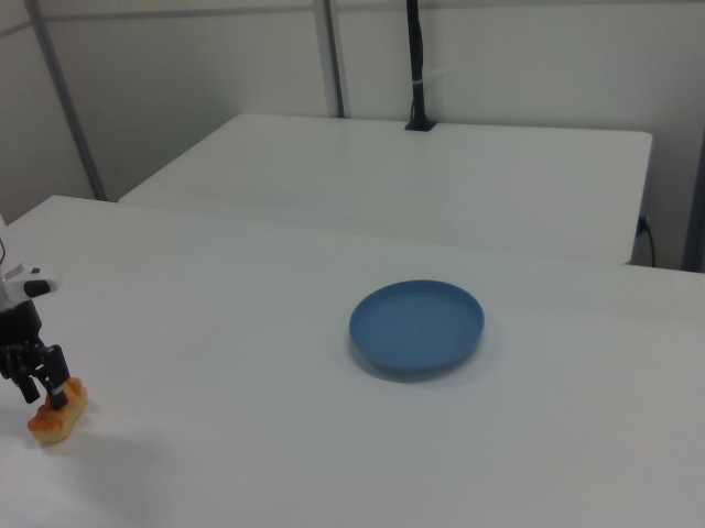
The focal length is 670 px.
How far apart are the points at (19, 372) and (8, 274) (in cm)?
17.8
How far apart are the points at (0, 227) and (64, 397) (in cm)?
27.1
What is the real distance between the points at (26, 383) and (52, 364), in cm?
11.0
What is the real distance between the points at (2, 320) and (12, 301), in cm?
3.1
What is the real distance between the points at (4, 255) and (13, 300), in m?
0.064
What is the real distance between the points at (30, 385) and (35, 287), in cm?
19.4
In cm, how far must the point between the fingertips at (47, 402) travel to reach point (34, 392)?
3.4
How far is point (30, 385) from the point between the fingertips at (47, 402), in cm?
4.0
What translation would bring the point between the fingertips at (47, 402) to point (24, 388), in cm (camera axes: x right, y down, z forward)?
-3.6, -2.0, 0.1
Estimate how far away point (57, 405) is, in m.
1.003
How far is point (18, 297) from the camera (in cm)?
93.2
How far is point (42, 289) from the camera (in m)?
0.942
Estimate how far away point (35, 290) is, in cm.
94.0
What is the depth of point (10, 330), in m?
0.942
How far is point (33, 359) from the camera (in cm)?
97.1
